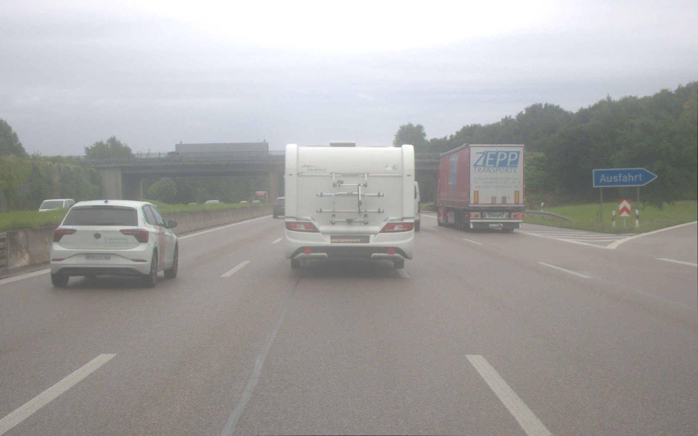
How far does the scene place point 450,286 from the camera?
21.7 m

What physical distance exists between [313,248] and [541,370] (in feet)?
36.8

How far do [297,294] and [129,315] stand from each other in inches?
164

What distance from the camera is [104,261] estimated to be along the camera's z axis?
18378 mm

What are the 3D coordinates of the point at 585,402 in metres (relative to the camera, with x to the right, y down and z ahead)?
(1.81, 1.42, 9.45)

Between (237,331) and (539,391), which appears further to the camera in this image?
(237,331)

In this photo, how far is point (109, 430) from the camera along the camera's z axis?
328 inches

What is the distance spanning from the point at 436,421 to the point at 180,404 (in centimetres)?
194

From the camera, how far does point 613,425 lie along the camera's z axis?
27.8ft

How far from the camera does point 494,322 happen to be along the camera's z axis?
51.4ft

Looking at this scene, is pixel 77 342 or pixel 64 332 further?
pixel 64 332

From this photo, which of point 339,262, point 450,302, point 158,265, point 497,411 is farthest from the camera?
point 339,262

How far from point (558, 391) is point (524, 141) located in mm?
45290

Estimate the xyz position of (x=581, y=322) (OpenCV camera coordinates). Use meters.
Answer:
(2.98, 1.37, 15.80)

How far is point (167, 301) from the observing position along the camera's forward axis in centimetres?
1831

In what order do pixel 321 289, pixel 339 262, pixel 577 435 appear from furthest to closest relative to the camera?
pixel 339 262, pixel 321 289, pixel 577 435

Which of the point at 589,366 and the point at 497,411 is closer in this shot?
the point at 497,411

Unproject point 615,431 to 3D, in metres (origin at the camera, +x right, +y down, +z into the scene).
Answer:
(1.78, 1.43, 8.24)

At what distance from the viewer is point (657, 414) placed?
901 cm

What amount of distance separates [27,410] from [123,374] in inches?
78.1

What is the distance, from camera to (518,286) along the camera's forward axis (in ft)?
71.3

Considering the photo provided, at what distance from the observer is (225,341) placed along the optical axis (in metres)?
13.2

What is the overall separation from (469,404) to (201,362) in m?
3.24
